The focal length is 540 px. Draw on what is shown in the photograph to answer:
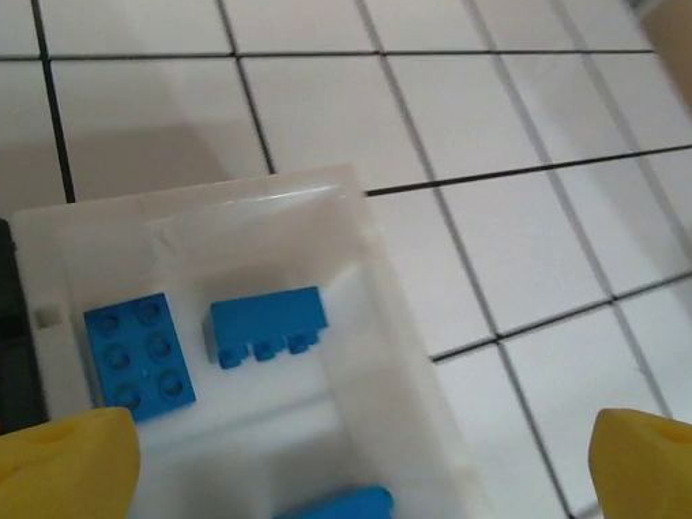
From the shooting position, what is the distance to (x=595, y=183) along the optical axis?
0.386 meters

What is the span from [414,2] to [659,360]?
300 millimetres

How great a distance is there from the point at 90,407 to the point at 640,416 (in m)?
0.138

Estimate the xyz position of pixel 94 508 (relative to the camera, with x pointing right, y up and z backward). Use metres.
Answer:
(-0.038, -0.038, -0.083)

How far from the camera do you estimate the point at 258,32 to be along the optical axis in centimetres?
32.5

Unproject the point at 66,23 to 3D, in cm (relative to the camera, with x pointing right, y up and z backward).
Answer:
(-14.9, 12.5, -28.1)

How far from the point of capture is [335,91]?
0.330 metres

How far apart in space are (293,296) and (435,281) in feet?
0.333

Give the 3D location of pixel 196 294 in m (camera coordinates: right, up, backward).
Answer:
(-0.069, -0.016, -0.251)

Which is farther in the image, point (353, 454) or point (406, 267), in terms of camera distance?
point (406, 267)

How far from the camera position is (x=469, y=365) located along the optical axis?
0.960ft

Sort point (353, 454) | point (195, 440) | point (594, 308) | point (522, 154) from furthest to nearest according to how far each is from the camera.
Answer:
point (522, 154) > point (594, 308) > point (353, 454) > point (195, 440)

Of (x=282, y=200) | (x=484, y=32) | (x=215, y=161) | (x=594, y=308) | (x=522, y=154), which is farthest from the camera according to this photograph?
(x=484, y=32)

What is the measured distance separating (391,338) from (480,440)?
0.114 metres

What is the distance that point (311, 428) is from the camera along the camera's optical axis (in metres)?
0.249

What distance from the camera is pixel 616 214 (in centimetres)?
38.1

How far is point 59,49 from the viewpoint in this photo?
0.274 meters

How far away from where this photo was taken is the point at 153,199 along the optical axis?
0.181 meters

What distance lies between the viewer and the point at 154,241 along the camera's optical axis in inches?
7.60

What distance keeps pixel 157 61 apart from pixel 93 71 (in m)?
0.034

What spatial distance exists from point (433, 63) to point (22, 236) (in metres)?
0.293

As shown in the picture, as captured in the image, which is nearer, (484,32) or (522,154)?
(522,154)

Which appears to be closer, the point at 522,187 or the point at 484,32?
the point at 522,187
